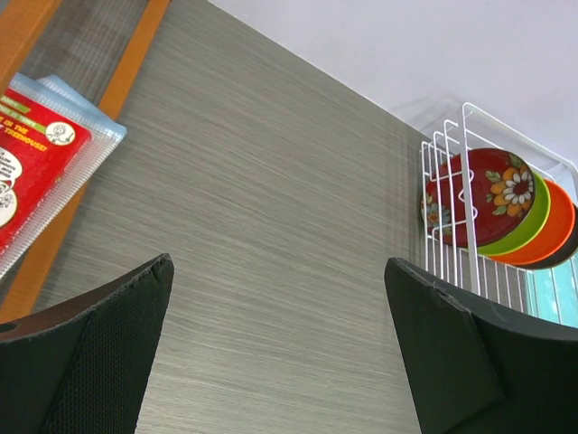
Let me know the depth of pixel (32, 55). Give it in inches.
13.9 in
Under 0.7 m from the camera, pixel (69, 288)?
yep
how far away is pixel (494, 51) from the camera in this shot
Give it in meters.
0.471 m
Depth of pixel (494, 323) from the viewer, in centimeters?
7.8 cm
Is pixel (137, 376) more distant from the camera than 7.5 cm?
yep
